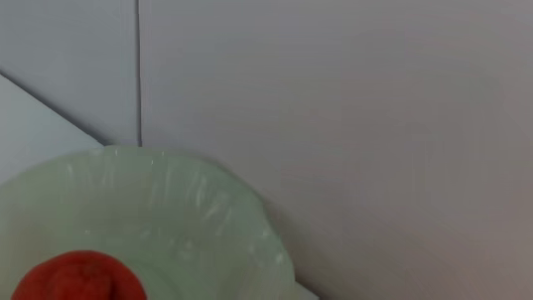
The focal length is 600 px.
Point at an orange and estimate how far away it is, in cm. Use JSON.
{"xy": [81, 279], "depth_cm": 34.9}
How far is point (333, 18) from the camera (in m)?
0.341
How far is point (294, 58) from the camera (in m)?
0.371
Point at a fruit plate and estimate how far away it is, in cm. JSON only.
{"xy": [147, 212], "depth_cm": 44.9}
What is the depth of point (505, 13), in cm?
27.9
